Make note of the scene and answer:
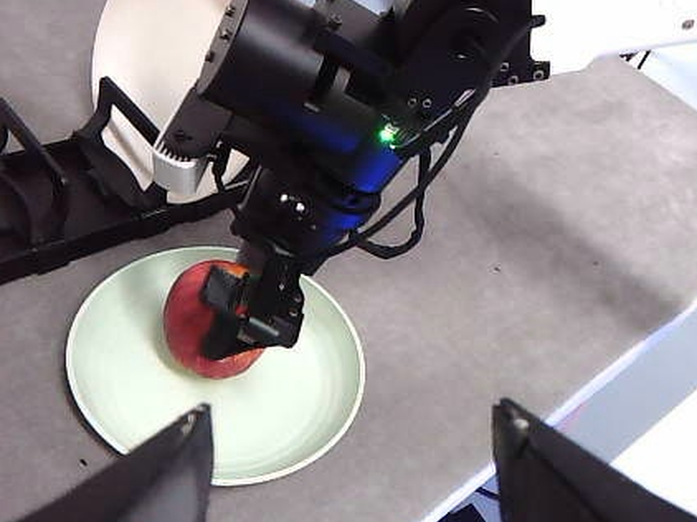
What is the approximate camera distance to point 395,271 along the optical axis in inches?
25.30

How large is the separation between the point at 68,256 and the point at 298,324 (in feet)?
0.680

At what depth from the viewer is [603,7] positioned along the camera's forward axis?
332mm

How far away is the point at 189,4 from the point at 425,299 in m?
0.304

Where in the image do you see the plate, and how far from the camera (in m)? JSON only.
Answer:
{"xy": [294, 407], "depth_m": 0.515}

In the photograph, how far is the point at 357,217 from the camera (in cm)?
41.5

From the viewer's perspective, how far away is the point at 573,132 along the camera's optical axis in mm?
875

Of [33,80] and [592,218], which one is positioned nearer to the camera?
[33,80]

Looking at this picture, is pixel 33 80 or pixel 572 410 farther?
pixel 33 80

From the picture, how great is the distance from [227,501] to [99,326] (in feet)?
0.492

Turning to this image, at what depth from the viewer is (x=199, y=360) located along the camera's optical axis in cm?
47.9

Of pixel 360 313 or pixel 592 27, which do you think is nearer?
pixel 592 27

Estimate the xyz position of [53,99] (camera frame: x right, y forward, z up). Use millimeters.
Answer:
(-267, 687, 146)

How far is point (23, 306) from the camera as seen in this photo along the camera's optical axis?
52.4 cm

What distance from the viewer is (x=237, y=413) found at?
501 millimetres

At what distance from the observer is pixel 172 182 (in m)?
0.410

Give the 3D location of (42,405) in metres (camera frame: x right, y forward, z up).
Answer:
(-0.194, 0.476, -0.092)

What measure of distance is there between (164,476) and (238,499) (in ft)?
1.256
